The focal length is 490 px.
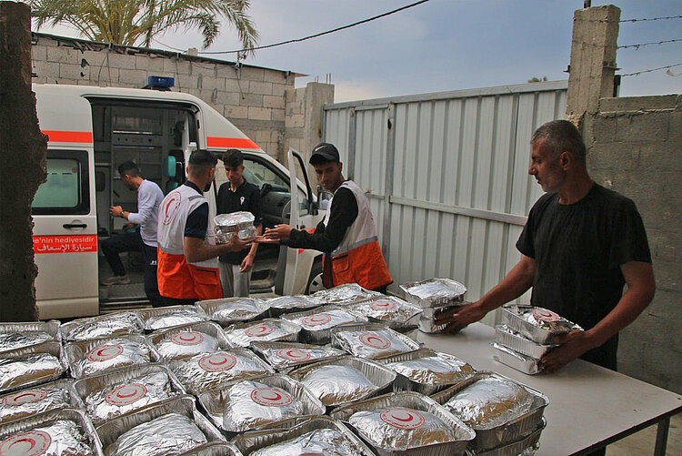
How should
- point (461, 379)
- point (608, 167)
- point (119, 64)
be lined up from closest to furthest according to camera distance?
1. point (461, 379)
2. point (608, 167)
3. point (119, 64)

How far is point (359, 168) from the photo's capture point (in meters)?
6.79

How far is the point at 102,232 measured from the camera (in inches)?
255

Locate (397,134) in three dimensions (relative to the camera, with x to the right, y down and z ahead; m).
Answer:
(0.71, -1.16, 6.07)

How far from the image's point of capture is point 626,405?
6.33ft

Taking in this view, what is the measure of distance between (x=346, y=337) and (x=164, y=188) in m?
5.57

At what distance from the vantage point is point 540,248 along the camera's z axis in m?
2.50

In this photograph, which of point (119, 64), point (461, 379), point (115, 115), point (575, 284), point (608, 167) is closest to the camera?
point (461, 379)

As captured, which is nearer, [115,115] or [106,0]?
[115,115]

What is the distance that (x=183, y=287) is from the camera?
3.38m

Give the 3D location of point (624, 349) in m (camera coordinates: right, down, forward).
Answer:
(2.29, 0.98, 3.95)

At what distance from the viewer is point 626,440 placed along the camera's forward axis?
358 centimetres

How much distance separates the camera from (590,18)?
12.8 ft

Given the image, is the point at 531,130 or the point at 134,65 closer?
the point at 531,130

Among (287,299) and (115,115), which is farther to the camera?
(115,115)

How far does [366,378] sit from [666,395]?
1331 mm

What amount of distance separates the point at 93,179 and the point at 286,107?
6.49 m

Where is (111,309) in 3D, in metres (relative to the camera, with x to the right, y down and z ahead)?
(-2.44, 0.86, 5.20)

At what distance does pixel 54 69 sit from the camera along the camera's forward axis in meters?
8.77

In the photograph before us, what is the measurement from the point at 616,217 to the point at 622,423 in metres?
0.91

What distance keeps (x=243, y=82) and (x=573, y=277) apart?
9268mm

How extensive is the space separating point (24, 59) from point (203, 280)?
1.66 metres

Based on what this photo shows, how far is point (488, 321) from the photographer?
4895 millimetres
